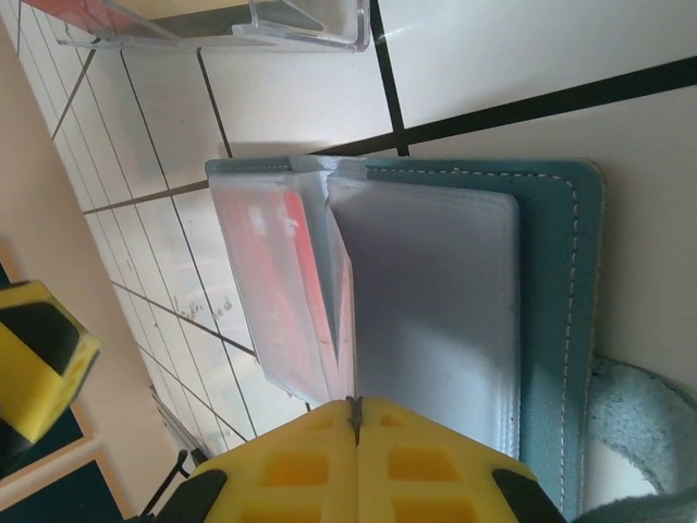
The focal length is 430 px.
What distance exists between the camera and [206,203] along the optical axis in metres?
0.223

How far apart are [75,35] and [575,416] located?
1.209 feet

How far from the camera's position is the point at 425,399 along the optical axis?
12.1 cm

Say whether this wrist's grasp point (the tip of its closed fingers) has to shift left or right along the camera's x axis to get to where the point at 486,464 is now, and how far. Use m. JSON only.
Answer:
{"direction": "right", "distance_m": 0.018}

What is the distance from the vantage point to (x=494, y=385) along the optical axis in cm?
10.0

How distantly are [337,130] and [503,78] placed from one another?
54 millimetres

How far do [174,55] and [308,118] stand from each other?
3.88 inches

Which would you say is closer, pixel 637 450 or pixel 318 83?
pixel 637 450

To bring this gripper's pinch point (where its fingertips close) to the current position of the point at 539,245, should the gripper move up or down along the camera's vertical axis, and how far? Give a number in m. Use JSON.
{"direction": "up", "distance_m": 0.038}

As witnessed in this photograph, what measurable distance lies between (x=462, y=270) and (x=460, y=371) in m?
0.027

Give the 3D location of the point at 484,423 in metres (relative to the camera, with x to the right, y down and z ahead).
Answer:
(0.034, 0.039, 0.107)

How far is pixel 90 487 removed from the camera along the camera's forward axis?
66.4cm

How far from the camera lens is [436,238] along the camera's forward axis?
99 millimetres

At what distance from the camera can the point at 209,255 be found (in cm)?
24.9

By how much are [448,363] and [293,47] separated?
0.099 meters

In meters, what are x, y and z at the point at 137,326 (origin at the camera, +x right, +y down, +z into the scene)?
(-0.283, 0.081, 0.576)

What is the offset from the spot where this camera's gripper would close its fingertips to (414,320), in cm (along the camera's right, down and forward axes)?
(1.5, -2.0, 2.1)

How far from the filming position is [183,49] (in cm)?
18.0

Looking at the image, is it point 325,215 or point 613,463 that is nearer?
point 613,463

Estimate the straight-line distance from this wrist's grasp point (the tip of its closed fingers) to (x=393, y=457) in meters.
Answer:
0.025

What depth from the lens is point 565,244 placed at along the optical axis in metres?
0.081

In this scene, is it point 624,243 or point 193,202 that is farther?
point 193,202

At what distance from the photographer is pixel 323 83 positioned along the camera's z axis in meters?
0.122

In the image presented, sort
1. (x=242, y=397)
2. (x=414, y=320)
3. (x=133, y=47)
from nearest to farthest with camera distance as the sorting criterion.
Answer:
(x=414, y=320), (x=133, y=47), (x=242, y=397)

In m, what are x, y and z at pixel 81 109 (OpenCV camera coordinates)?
(-0.232, -0.136, 0.369)

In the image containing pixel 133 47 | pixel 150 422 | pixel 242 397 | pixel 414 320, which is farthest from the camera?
pixel 150 422
